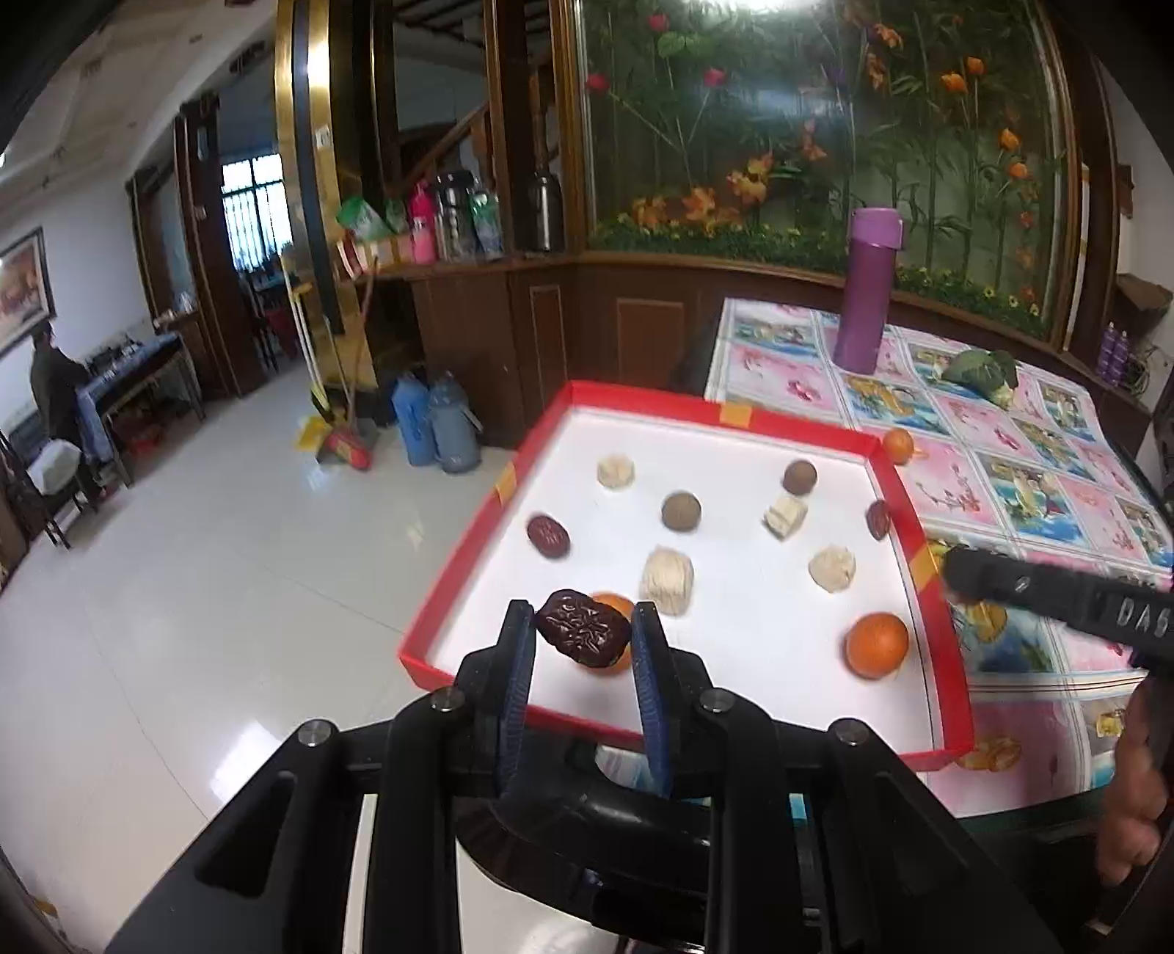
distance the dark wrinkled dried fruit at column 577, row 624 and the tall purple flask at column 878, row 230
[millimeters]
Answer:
I get 546 mm.
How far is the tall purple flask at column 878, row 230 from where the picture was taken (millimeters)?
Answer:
Somewhere near 371 mm.
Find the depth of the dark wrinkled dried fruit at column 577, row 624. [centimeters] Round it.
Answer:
Approximately 12 cm.
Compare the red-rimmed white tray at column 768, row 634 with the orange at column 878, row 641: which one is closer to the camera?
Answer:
The orange is closest.
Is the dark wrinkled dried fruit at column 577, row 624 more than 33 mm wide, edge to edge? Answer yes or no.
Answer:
No
